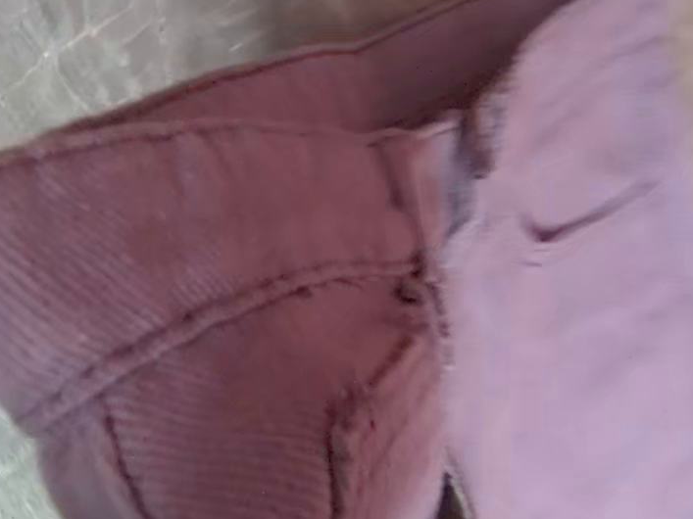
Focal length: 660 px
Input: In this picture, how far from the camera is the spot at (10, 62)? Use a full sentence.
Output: Seen from the camera, the spot at (10, 62) lies at a depth of 19 cm.
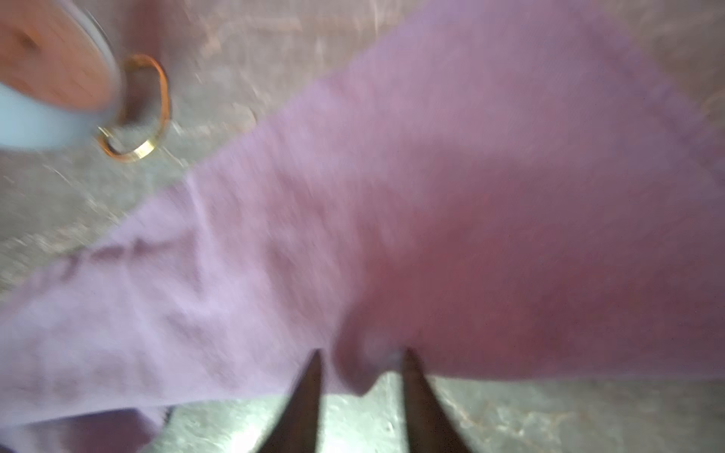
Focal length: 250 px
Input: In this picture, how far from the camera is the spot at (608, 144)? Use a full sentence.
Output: Seen from the camera, the spot at (608, 144) lies at a depth of 12 cm.
